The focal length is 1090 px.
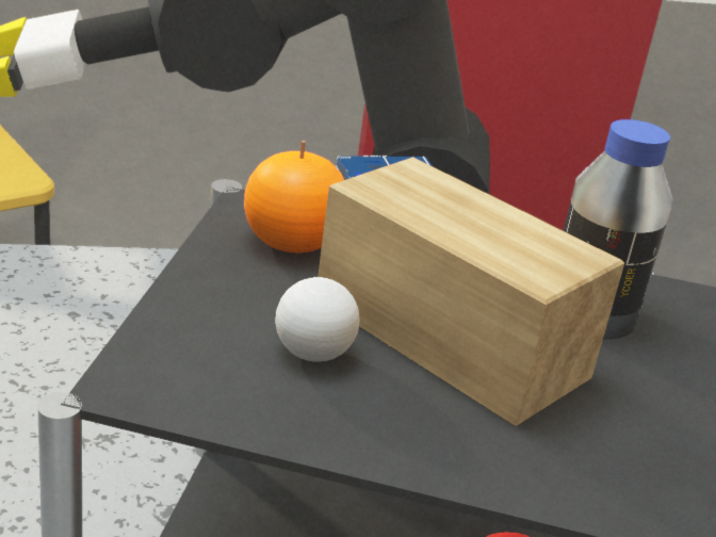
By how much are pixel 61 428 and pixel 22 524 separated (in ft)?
0.89

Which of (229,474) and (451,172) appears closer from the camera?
(229,474)

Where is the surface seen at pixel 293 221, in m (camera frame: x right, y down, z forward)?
(-0.036, -0.026, 0.604)

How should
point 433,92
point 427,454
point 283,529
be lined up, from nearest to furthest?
point 427,454 < point 283,529 < point 433,92

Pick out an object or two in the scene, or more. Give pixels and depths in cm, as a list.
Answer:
- ball (318,320): 52.0 cm
- block (469,286): 51.3 cm
- bottle (624,212): 56.0 cm

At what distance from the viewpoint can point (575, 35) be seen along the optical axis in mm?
2523

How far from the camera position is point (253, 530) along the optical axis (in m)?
0.74

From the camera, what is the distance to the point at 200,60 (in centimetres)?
95.8

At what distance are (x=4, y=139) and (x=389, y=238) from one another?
5.682 ft

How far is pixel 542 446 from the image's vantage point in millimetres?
510

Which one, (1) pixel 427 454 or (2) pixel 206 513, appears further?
(2) pixel 206 513

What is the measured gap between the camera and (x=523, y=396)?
51.0cm

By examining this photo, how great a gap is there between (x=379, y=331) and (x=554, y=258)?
0.10 meters

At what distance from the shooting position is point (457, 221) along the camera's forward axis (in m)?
0.54

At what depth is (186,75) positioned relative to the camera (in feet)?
3.17

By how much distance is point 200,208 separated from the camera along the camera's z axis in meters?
2.94

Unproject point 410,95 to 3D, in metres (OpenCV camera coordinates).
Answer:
(0.043, -0.143, 0.905)

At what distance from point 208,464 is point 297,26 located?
0.38 m
